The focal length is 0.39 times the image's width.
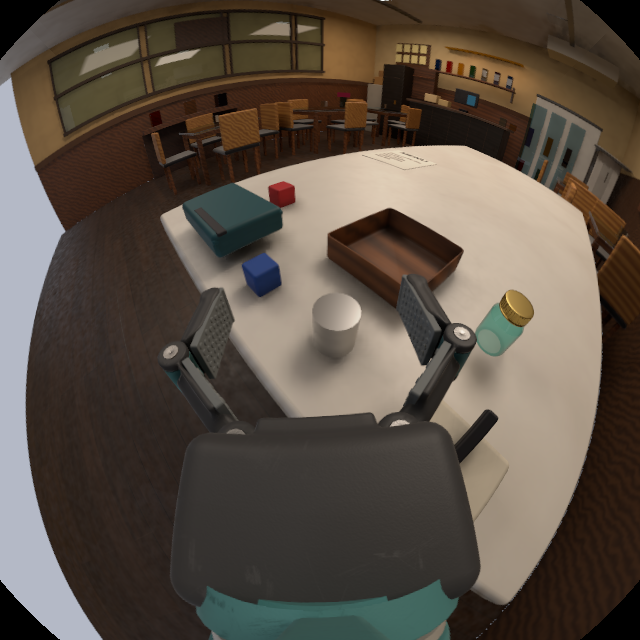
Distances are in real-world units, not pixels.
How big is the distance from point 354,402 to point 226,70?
5149 millimetres

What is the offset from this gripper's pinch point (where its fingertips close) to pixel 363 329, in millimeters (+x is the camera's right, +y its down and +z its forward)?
(63, 26, 203)

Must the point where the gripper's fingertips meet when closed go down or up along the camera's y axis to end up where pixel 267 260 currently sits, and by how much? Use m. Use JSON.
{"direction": "up", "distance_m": 0.076}

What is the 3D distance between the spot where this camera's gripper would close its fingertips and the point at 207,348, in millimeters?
62

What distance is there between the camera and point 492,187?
78.8 cm

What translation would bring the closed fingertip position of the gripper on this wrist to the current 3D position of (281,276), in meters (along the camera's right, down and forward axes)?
(-0.060, -0.059, 0.268)

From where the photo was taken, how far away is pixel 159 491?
2.369 ft

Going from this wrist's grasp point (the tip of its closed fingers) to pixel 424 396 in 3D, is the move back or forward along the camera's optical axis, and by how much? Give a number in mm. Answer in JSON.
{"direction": "back", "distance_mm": 61}

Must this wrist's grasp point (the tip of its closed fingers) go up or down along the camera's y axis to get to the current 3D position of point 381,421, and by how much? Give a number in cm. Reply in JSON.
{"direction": "down", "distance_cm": 4.3}

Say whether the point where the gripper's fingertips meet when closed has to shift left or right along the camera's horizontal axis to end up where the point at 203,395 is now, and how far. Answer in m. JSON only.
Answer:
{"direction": "left", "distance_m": 0.037}

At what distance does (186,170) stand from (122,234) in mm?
1917

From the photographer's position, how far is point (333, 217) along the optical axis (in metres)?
0.524

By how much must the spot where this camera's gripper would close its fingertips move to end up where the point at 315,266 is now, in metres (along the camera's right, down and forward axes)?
(-0.004, -0.079, 0.283)

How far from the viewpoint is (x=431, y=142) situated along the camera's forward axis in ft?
12.183

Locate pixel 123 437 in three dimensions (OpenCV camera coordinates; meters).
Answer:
(-0.954, 0.570, 0.844)

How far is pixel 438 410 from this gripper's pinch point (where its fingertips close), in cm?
16.1

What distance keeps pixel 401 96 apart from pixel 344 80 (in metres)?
1.447

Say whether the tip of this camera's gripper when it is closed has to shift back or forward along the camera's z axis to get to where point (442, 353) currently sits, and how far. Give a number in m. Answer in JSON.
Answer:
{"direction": "back", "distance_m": 0.050}

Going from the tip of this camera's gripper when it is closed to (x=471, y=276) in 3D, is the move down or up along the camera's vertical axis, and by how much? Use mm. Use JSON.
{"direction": "up", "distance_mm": 71}

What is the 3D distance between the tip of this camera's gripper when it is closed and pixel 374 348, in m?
0.205
